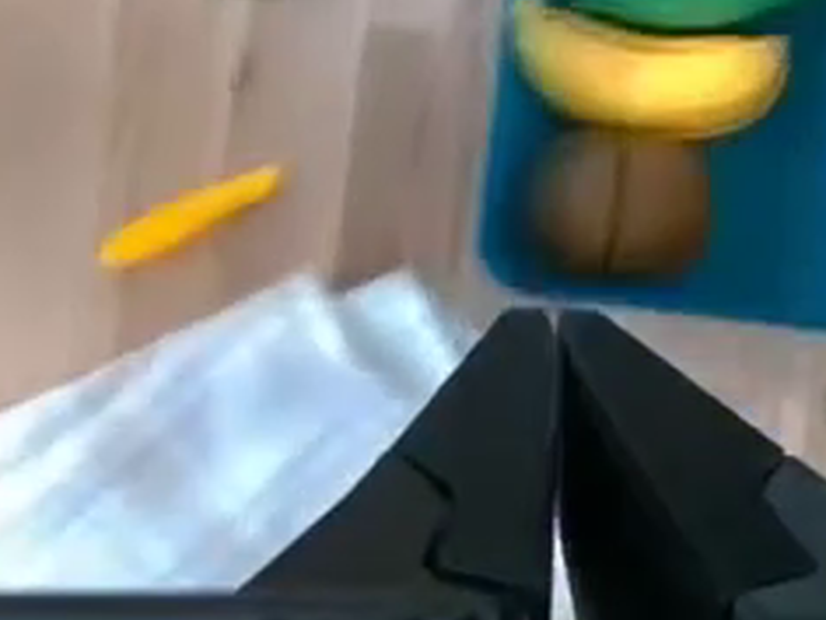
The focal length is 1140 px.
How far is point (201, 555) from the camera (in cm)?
36.5
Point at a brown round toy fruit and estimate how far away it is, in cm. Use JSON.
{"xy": [617, 201], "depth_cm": 36.3}
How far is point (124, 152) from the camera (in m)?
0.399
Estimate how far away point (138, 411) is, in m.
0.359
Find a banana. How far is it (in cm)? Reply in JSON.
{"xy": [694, 85], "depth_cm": 37.9}
